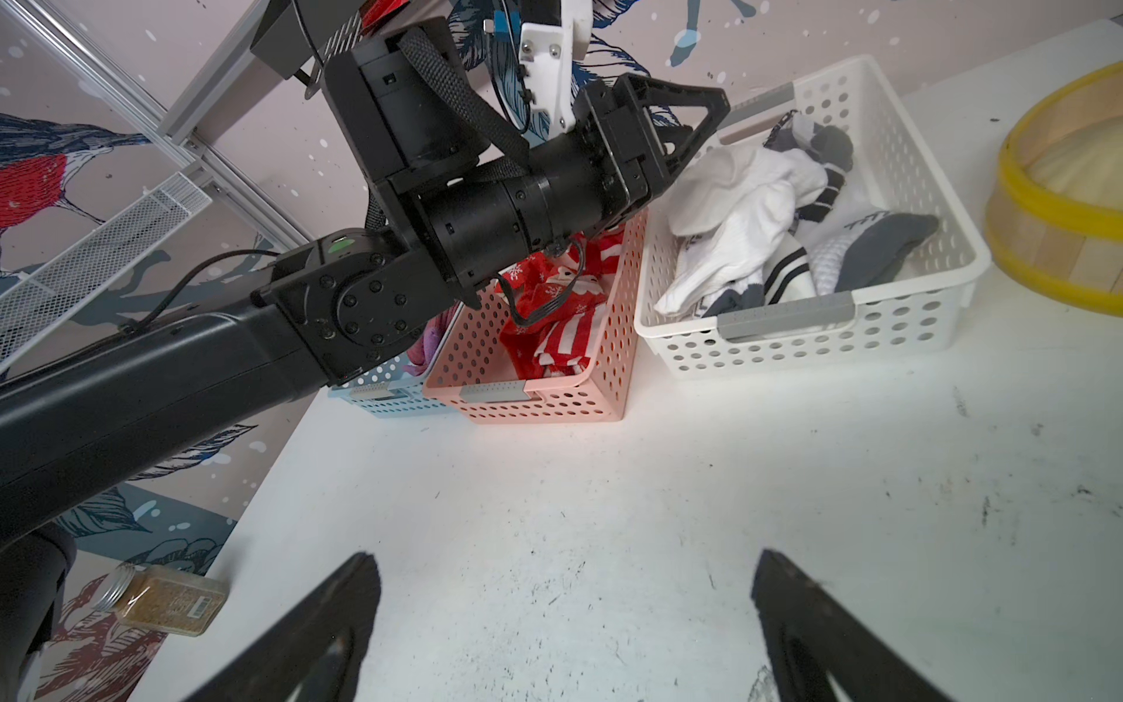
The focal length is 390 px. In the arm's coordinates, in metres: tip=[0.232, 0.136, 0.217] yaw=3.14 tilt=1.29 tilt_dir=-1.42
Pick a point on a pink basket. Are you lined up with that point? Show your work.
Pink basket: at (547, 407)
Where the gripper would land if lowered straight down: (735, 690)
Gap right in the image ≈ -0.109 m
Gap up in the image ≈ 0.200 m
Image right, in the arm's axes = (cos(yaw), sin(yaw)) = (cos(3.14), sin(3.14)) = (-1.000, 0.002)
Image up, in the arm's axes = (-sin(yaw), cos(yaw)) = (-0.002, -1.000)
Move = gap right · image right + gap up · image up = -0.109 · (-1.000, 0.002) + 0.200 · (-0.002, -1.000) = (0.109, -0.200) m
New position = tip + move = (0.232, 0.136) + (0.109, -0.200) = (0.341, -0.064) m
Distance to move = √(0.109² + (-0.200)²) = 0.228 m
Lined up (within 0.02 m)? 0.228 ≥ 0.02, so no
